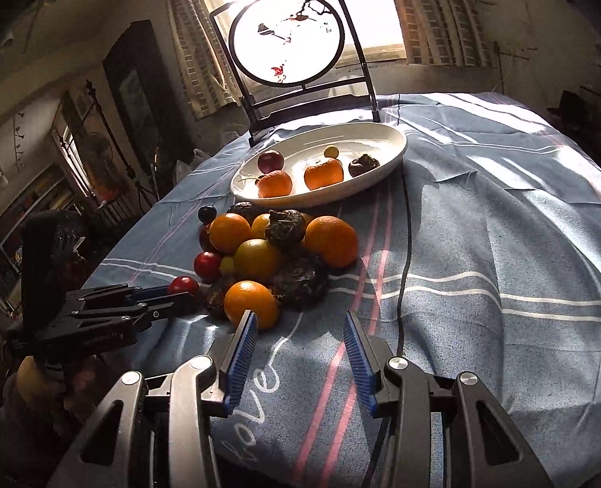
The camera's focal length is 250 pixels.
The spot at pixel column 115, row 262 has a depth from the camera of 0.36 m.
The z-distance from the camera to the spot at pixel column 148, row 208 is 2.09 m.
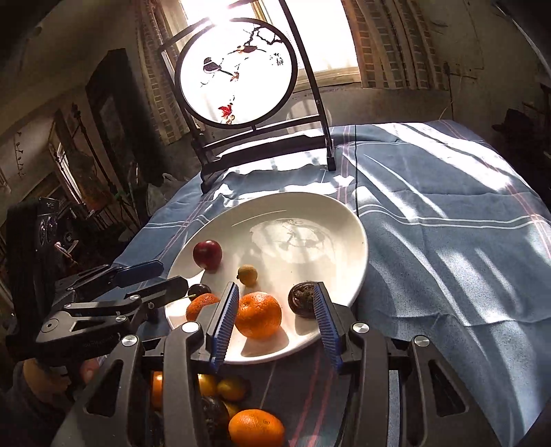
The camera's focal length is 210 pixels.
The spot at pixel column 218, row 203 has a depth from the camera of 0.44 m.
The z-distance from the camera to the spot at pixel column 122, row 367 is 0.05 m.
